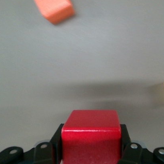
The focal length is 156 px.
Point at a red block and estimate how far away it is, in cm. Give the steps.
Location: (91, 136)
Opposite edges: (61, 138), (120, 138)
Span in pixels = 120 - 61 = 59 px
True span ≈ 4.9 cm
Distance = focal length × true span / span in pixels = 156 × 4.9 / 59 = 13.0 cm
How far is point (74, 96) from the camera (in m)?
0.306
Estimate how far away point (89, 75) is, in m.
0.304
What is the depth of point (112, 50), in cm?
30.1
